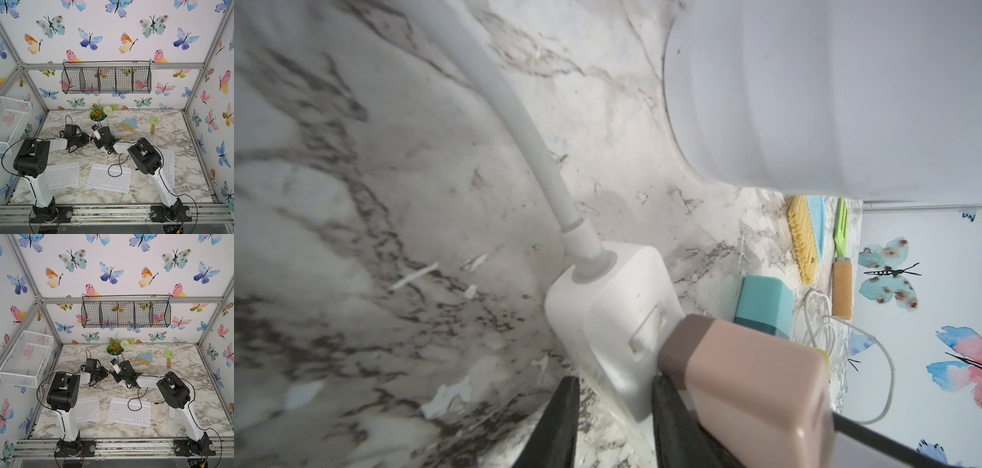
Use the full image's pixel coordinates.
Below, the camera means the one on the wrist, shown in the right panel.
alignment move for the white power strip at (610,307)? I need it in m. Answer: left by 0.000, then up by 0.035
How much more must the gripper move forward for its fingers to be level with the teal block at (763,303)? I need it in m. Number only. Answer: 0.083
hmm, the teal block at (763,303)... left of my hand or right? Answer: right
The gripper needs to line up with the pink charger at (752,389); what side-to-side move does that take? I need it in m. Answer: right by 0.040
